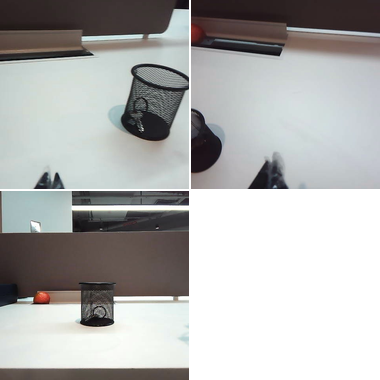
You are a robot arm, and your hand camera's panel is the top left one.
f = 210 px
Tell me how much farther the gripper must advance to line up with the keys @ <138, 117>.
(1) 134 millimeters
(2) 220 millimeters
(3) 361 millimeters
=> 2
Relative to my fingertips, how far to the side is the keys @ <138, 117>?
(1) right 115 millimeters
(2) left 115 millimeters
=> 1
